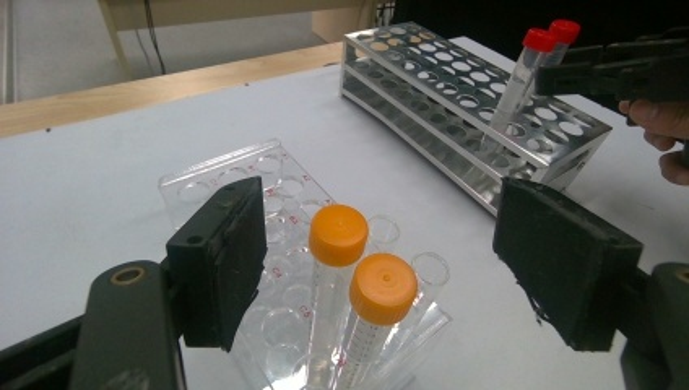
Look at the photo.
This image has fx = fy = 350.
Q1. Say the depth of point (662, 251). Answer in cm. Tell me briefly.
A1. Measured from the camera, point (662, 251) is 29.4 centimetres away.

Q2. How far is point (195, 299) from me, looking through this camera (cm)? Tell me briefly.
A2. The distance from the camera to point (195, 299) is 6.9 centimetres.

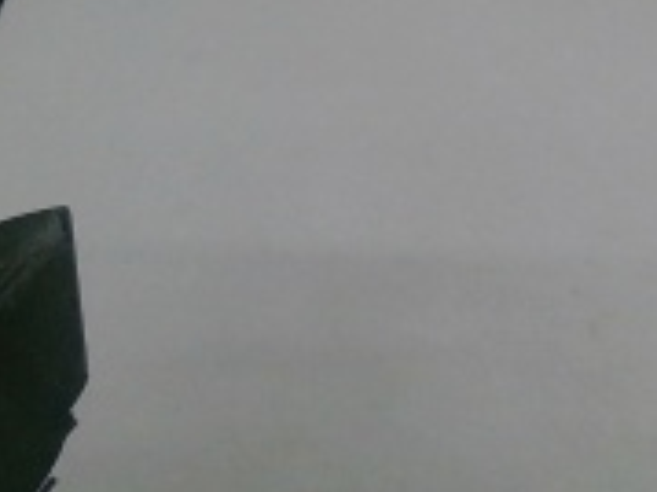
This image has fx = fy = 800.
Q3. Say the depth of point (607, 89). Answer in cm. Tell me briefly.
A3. Measured from the camera, point (607, 89) is 22.6 centimetres away.

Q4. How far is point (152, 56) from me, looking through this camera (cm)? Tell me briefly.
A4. The distance from the camera to point (152, 56) is 22.7 centimetres.

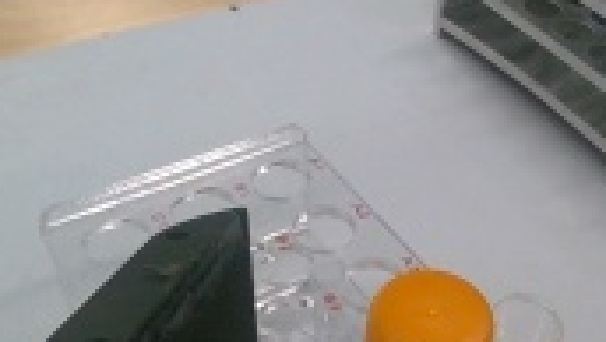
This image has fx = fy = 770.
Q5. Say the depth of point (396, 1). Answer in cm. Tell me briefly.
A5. Measured from the camera, point (396, 1) is 45.2 centimetres away.

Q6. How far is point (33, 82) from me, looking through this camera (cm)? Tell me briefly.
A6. The distance from the camera to point (33, 82) is 39.0 centimetres.

